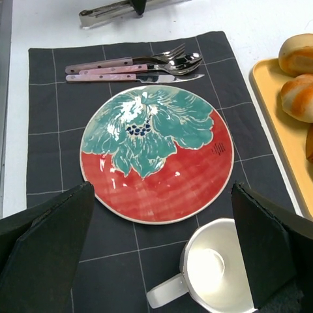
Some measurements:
Can you tell how far the round roll near (310, 54) is from the camera, in centimeters? 40.1 centimeters
What depth does the camera see the white mug near (216, 273) at, in centimeters? 31.1 centimeters
The round roll near (310, 54) is on the left or the right of the end effector? right
The white mug near (216, 273) on the left side of the tool? no
